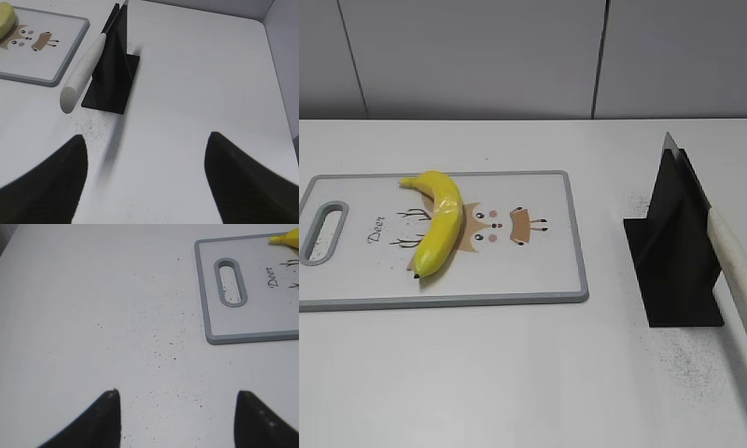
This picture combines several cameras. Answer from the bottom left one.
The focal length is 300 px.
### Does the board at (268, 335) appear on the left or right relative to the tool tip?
Right.

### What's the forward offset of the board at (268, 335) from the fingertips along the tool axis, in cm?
Around 26.1cm.

